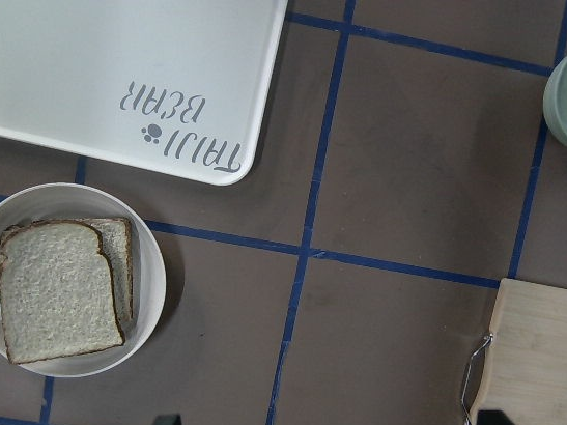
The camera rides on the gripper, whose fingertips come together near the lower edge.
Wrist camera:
[INFO] end-effector offset to the round off-white plate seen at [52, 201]: 25.4 cm left, then 6.9 cm up, then 33.7 cm forward
